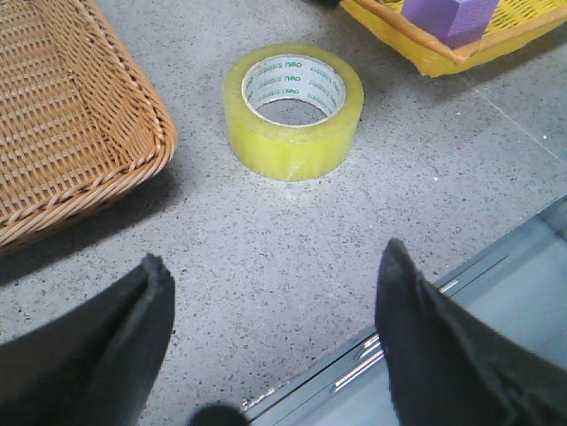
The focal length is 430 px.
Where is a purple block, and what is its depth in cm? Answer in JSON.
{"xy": [457, 22], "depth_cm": 38.3}
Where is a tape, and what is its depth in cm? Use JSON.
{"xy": [304, 73], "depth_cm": 37.9}
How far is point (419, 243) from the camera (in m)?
0.33
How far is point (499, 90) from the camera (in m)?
0.42
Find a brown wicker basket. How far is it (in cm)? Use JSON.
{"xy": [87, 130], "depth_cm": 35.3}
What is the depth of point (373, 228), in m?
0.33
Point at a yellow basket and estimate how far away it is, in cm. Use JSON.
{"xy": [400, 35], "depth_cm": 37.4}
